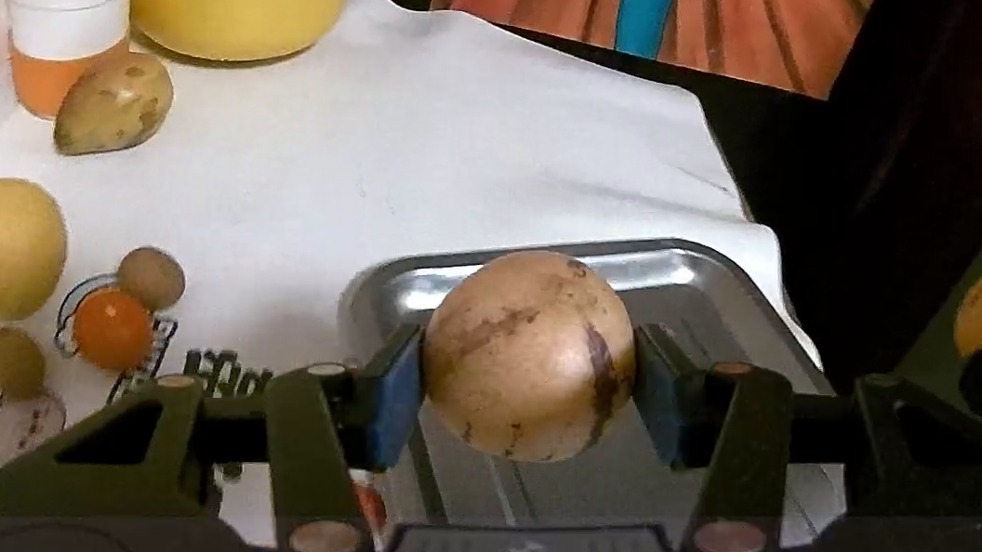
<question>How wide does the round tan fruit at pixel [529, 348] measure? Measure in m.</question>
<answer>Around 0.042 m across.</answer>
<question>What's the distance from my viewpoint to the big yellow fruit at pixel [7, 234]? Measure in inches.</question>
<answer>About 8.3 in from the camera.</answer>
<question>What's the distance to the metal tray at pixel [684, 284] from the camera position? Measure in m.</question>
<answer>Looks like 0.360 m.</answer>
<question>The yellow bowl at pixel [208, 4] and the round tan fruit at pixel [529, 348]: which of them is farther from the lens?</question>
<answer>It would be the yellow bowl.</answer>
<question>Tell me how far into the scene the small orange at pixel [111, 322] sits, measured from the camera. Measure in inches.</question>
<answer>Close to 8.8 in.</answer>
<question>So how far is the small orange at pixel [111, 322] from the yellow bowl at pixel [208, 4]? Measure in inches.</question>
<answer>9.2 in or so.</answer>
